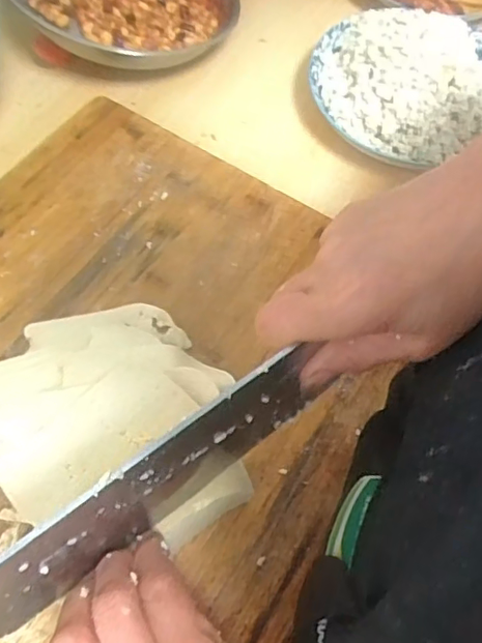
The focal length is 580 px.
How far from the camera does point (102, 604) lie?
24.8 cm

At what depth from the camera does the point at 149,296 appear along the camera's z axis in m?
0.431

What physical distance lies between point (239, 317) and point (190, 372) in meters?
0.074

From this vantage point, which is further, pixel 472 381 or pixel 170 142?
pixel 170 142

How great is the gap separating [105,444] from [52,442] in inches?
1.18

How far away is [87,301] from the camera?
433 millimetres

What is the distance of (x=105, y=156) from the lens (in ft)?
1.611

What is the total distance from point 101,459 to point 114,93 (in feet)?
1.198

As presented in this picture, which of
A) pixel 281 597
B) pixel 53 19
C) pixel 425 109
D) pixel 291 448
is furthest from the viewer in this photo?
pixel 53 19

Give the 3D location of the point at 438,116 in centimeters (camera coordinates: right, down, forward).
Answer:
(17.3, -17.9, 49.2)

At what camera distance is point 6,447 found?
34.9 cm

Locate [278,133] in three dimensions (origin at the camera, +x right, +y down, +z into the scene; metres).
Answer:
(0.036, -0.180, 0.544)

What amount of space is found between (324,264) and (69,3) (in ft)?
1.578

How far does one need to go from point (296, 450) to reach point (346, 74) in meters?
0.343

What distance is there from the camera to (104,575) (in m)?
0.266

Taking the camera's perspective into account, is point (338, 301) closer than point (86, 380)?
Yes

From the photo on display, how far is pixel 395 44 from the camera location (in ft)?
1.579

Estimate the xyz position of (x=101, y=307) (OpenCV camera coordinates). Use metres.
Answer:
(-0.101, -0.011, 0.428)

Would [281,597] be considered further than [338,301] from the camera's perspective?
Yes

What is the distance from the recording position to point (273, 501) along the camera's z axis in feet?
1.224

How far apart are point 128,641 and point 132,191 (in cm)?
33.3

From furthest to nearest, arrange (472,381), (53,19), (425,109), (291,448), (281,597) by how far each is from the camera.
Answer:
1. (53,19)
2. (425,109)
3. (291,448)
4. (281,597)
5. (472,381)

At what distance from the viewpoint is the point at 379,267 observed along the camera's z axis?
225mm
